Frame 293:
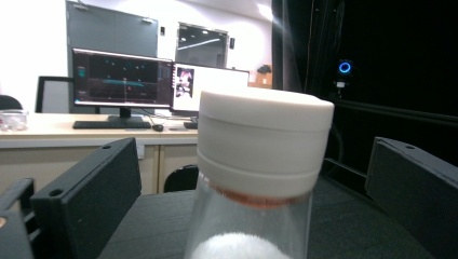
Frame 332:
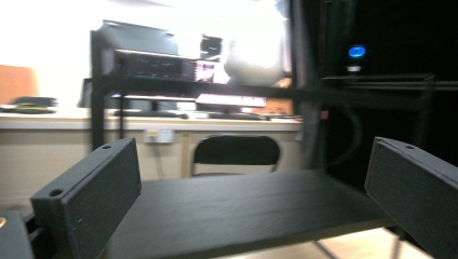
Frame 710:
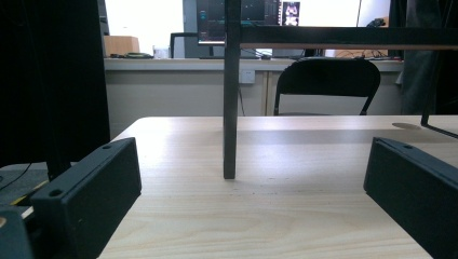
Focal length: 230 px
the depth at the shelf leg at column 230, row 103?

The photo places the shelf leg at column 230, row 103 at a depth of 0.25 m.

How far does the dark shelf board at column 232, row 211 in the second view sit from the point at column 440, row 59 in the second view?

The actual distance between the point at column 440, row 59 in the second view and the dark shelf board at column 232, row 211 in the second view is close to 1.24 m.

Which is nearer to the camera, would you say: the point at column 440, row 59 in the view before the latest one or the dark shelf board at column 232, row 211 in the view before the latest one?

For the point at column 440, row 59 in the view before the latest one versus the dark shelf board at column 232, row 211 in the view before the latest one, closer to the camera is the dark shelf board at column 232, row 211 in the view before the latest one.

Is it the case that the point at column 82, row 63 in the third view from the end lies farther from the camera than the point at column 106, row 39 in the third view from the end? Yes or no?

No.

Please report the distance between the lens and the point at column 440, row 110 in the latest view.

The depth of the point at column 440, row 110 in the latest view is 1.23 m.

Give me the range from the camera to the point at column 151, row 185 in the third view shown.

The point at column 151, row 185 in the third view shown sits 0.26 m from the camera.

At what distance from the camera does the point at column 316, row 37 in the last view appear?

The photo places the point at column 316, row 37 in the last view at a depth of 0.25 m.

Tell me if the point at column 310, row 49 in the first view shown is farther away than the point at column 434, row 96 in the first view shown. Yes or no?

Yes.

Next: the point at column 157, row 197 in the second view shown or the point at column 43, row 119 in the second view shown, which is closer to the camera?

For the point at column 157, row 197 in the second view shown versus the point at column 43, row 119 in the second view shown, closer to the camera is the point at column 157, row 197 in the second view shown.

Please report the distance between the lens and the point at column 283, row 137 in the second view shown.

The depth of the point at column 283, row 137 in the second view shown is 1.68 m.

